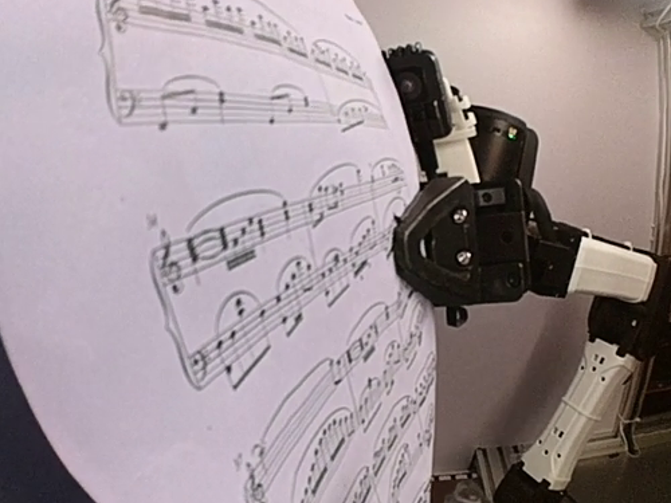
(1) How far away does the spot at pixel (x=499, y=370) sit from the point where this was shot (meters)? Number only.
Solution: 0.688
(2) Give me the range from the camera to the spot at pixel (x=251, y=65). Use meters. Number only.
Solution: 0.101
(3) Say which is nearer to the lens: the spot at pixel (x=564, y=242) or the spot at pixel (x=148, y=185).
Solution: spot at pixel (x=148, y=185)
